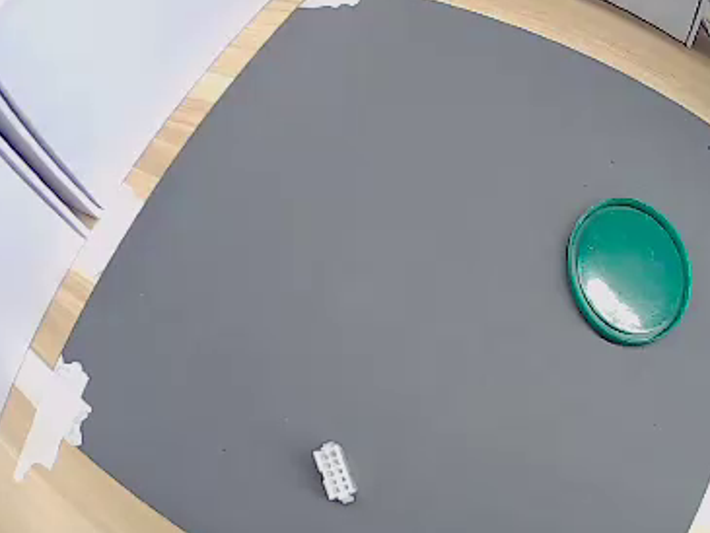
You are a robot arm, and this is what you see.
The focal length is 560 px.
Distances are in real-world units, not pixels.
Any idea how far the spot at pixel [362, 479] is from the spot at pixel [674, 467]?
about 18 centimetres
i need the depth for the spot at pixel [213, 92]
about 36 centimetres
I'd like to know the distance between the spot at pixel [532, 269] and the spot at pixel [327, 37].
about 22 centimetres
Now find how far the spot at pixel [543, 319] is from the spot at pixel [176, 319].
about 20 centimetres
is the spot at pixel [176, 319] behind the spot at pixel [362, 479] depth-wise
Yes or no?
yes
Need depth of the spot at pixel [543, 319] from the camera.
about 27 centimetres
